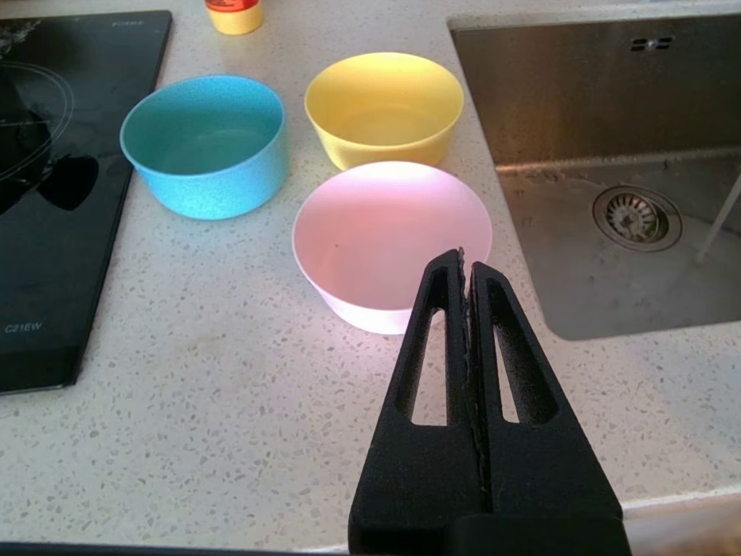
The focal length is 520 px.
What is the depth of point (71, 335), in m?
0.324
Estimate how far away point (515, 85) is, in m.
0.642
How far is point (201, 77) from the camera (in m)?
0.395
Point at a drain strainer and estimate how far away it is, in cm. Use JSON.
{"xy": [637, 217], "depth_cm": 71.3}
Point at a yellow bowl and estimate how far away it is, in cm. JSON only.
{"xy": [382, 103], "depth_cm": 45.1}
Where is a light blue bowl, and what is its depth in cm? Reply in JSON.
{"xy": [202, 133], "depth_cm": 41.8}
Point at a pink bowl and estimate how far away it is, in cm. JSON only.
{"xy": [390, 213], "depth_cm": 36.9}
